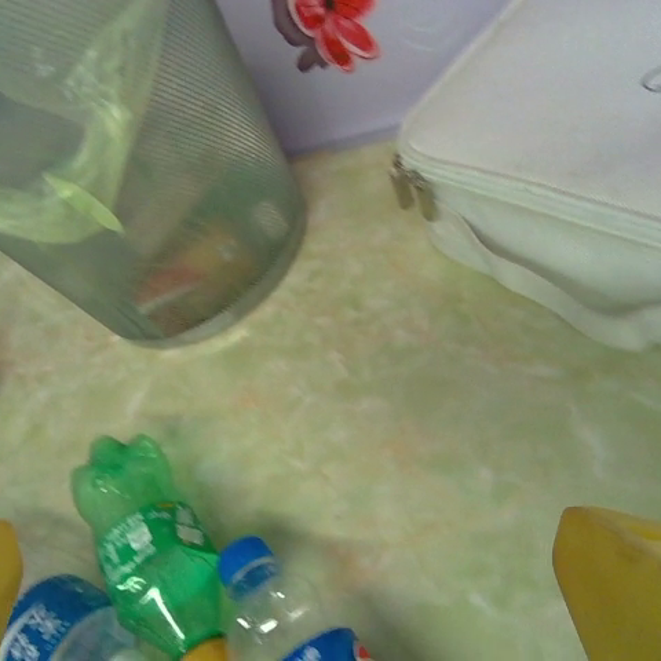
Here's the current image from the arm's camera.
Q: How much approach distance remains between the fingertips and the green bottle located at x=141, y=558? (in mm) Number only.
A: 132
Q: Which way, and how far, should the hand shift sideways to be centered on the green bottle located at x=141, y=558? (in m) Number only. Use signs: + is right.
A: -0.07
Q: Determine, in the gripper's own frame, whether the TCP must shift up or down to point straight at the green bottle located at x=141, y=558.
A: down
